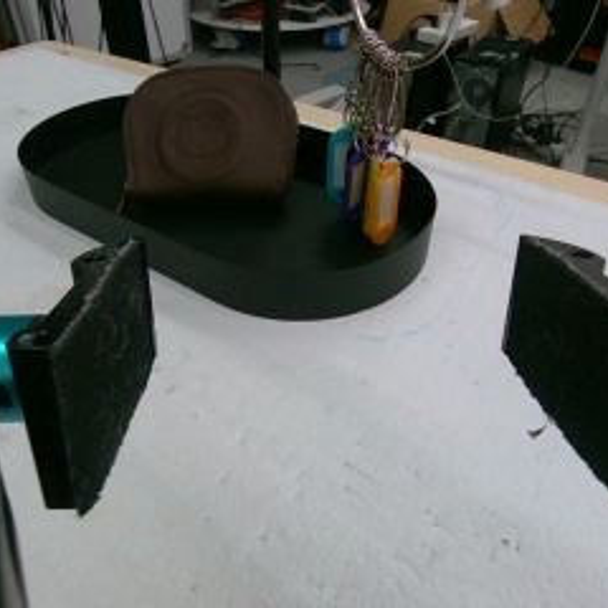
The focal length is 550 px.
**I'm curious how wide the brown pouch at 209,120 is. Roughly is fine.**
109 millimeters.

